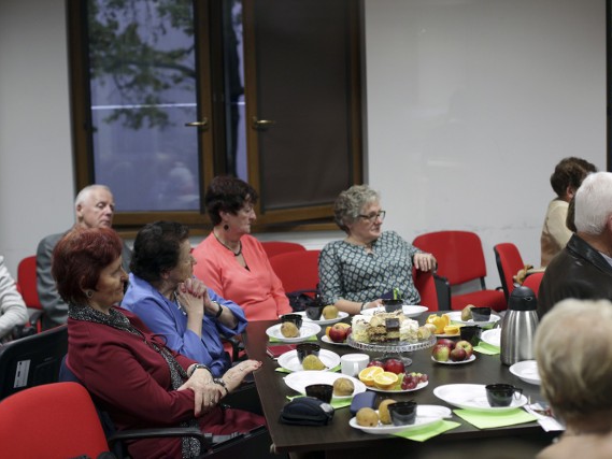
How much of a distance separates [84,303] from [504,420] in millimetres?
1301

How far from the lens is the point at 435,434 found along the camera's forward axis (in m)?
2.18

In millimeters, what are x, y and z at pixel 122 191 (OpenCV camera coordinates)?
(-1194, -244, 5625)

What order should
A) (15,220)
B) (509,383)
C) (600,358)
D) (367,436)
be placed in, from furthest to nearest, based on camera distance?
(15,220) > (509,383) > (367,436) > (600,358)

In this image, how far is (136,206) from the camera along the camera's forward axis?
5.64 m

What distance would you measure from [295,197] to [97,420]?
328 cm

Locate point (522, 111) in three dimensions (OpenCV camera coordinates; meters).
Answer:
(1.48, -0.81, 5.91)

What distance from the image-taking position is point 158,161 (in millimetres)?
5624

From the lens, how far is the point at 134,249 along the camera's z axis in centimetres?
326

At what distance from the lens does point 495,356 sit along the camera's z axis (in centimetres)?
294

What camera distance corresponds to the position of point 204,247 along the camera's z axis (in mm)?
4197

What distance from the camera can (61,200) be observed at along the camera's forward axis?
5.51 m

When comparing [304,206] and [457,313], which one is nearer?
[457,313]

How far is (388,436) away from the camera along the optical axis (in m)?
2.20

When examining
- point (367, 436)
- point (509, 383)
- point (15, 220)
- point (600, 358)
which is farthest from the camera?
point (15, 220)

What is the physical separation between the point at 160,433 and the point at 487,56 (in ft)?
13.3

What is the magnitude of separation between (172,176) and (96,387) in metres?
3.14

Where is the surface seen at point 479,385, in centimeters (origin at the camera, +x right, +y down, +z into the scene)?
(51, 46, 254)

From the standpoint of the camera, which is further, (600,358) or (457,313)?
(457,313)

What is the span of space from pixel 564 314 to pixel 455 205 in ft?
14.9

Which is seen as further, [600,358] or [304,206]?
[304,206]

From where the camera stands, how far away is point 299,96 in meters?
5.63

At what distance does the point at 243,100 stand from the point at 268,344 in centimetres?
263
